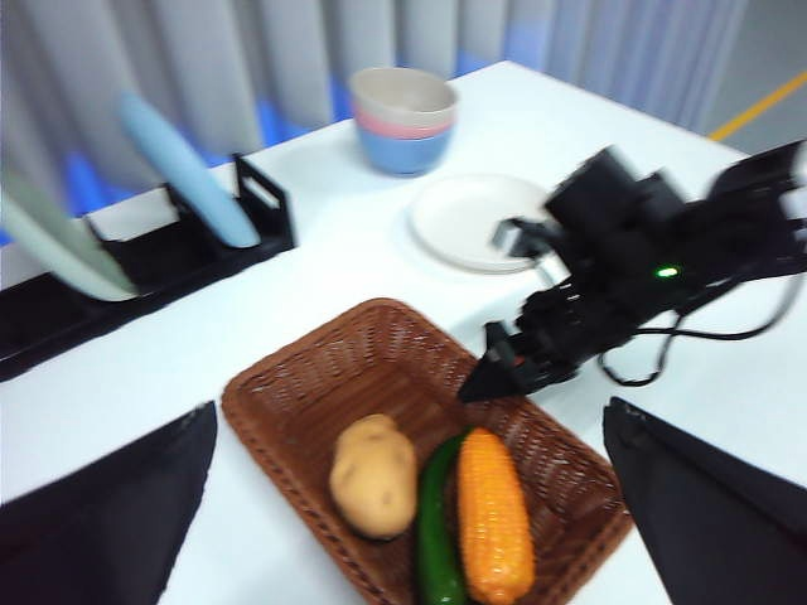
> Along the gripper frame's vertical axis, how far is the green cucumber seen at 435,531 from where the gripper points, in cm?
down by 22.9 centimetres
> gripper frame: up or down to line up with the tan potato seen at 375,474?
down
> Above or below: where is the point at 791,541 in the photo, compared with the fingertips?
below
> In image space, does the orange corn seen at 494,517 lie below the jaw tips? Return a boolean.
true
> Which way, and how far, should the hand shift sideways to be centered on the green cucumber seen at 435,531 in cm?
right by 1.6 centimetres
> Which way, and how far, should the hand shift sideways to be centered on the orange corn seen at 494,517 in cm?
right by 5.7 centimetres
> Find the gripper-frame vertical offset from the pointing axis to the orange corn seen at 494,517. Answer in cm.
down by 20.9 centimetres
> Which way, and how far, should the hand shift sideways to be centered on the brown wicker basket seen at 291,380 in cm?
left by 10.7 centimetres
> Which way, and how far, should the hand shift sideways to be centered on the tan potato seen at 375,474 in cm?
left by 2.8 centimetres
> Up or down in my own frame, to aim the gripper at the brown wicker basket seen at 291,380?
down
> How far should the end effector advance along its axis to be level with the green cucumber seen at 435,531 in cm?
21.7 centimetres
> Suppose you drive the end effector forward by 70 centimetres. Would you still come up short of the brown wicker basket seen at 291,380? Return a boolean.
false
